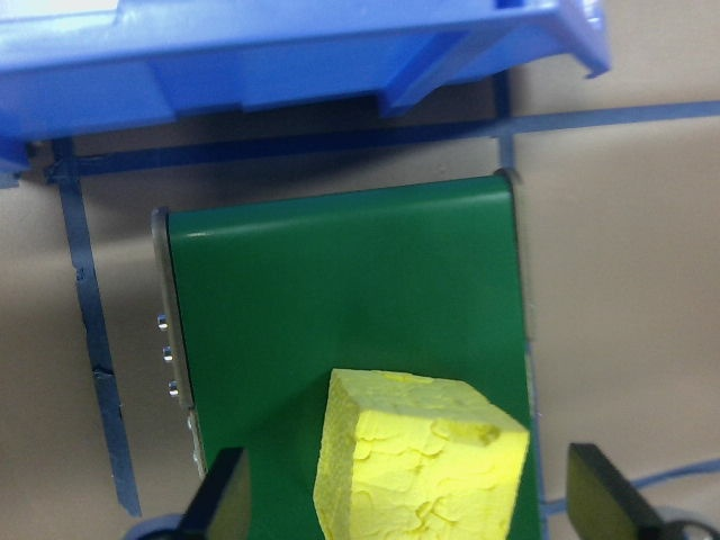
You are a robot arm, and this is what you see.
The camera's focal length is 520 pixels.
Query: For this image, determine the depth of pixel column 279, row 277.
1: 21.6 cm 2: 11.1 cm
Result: 1: 21.6 cm
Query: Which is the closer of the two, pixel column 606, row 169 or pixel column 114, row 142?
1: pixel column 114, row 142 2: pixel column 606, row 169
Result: 1: pixel column 114, row 142
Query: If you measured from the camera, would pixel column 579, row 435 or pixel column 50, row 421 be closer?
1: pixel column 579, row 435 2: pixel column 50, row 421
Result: 2: pixel column 50, row 421
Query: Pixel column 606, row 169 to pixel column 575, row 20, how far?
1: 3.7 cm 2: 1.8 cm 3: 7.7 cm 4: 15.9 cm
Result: 4: 15.9 cm
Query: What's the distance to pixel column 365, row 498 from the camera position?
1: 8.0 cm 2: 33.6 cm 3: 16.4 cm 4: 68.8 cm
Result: 3: 16.4 cm
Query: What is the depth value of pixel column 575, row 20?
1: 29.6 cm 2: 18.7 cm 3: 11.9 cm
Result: 2: 18.7 cm
